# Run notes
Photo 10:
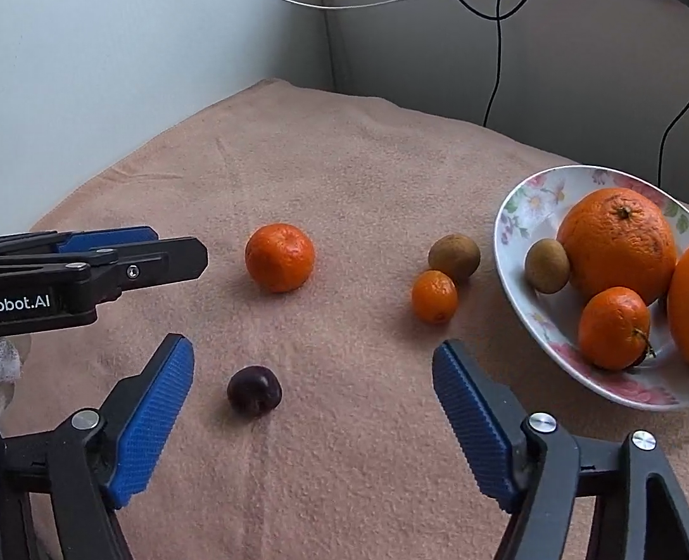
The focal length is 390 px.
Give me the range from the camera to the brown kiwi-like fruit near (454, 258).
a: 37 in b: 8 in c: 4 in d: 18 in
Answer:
b: 8 in
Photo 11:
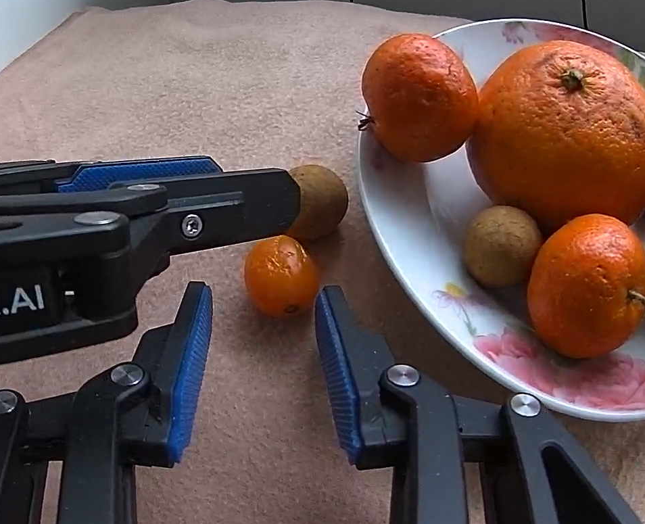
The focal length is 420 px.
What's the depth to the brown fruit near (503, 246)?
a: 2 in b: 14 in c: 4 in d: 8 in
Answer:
c: 4 in
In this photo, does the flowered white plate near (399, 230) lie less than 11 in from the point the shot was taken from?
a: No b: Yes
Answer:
b: Yes
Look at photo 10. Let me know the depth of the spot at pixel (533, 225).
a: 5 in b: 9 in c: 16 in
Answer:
b: 9 in
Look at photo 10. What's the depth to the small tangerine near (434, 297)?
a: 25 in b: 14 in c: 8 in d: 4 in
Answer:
c: 8 in
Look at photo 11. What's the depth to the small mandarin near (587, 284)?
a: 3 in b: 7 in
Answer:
a: 3 in
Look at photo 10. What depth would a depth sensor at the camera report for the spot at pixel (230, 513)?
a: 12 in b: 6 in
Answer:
b: 6 in
